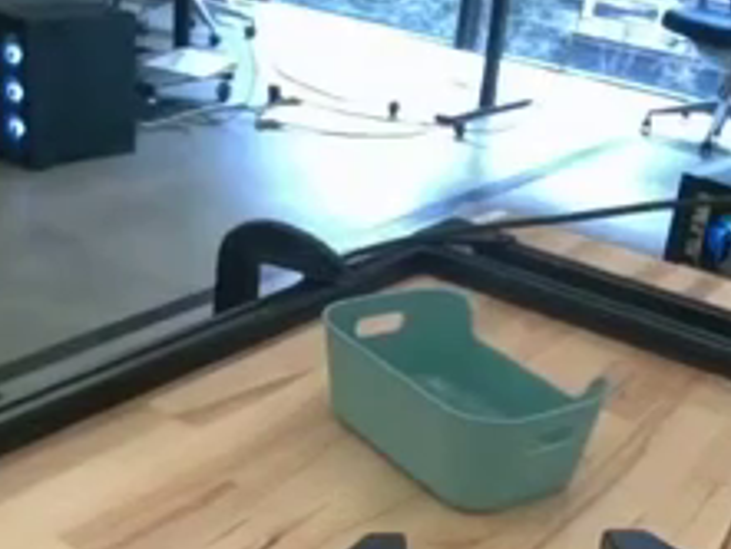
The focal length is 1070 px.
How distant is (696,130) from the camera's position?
4.784 meters

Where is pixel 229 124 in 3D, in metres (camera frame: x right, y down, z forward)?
(-0.569, -0.626, 4.696)

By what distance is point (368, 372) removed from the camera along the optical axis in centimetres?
56.3

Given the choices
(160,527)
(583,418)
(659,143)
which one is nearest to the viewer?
(160,527)

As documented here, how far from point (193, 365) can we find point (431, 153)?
3.909m

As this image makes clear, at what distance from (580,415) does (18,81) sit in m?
3.506

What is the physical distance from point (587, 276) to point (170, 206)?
2.922 meters

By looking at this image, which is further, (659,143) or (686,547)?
(659,143)

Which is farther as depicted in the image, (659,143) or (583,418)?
(659,143)

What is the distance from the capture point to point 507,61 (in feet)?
17.315

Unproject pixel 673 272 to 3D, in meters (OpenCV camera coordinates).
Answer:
(0.254, 0.000, 0.878)

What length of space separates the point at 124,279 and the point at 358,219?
0.913 m

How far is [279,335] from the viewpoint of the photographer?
706 millimetres

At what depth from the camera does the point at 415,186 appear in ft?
13.200

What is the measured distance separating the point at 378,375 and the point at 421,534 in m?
0.087

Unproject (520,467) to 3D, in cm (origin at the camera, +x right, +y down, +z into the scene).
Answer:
(7.7, 9.6, 52.1)

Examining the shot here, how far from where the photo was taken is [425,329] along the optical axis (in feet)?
2.135

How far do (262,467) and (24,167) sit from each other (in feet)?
11.579

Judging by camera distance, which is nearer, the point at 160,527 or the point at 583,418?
the point at 160,527

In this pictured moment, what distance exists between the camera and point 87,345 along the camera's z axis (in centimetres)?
262.8

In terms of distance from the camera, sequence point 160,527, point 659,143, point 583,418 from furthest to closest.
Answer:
1. point 659,143
2. point 583,418
3. point 160,527

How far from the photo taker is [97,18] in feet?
12.678

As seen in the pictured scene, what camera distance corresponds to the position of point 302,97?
16.395 feet
